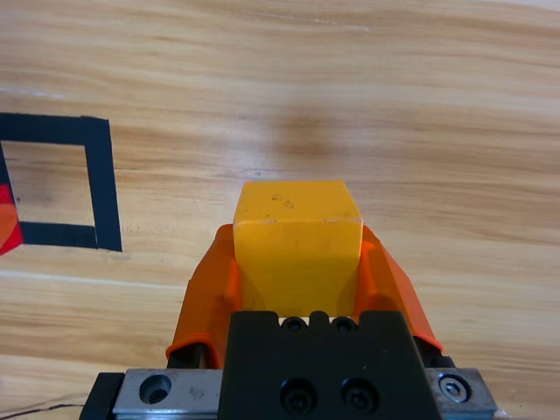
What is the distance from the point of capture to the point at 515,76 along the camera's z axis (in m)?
0.211

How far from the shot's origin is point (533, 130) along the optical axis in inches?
8.77

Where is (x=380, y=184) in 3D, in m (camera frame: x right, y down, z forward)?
(0.071, -0.023, 0.241)

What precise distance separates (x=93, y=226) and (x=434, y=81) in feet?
0.867

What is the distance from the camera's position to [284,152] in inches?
9.31

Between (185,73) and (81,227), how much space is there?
0.474ft

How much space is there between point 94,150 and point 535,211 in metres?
0.319

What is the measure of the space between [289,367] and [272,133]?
0.185 meters

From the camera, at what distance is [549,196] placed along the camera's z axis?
0.238 m

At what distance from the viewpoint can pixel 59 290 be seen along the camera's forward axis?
0.945 ft

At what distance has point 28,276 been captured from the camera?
0.933 feet

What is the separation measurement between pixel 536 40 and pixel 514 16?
0.80 inches

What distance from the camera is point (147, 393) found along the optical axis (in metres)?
0.077

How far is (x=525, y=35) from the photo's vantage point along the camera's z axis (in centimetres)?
20.3

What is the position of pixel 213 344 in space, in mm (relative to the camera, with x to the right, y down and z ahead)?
(-18, 33, 90)

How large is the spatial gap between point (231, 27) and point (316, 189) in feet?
0.453

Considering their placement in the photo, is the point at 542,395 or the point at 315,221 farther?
the point at 542,395

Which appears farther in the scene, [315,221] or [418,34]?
[418,34]

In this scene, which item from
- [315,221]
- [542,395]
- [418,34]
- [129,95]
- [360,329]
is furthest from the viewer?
[542,395]

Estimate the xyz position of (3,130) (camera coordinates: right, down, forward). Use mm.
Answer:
(-197, -61, 241)

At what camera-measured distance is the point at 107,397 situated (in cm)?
7.4

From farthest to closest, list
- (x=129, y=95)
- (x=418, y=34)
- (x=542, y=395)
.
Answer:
(x=542, y=395)
(x=129, y=95)
(x=418, y=34)

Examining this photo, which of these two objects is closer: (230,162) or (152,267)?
(230,162)
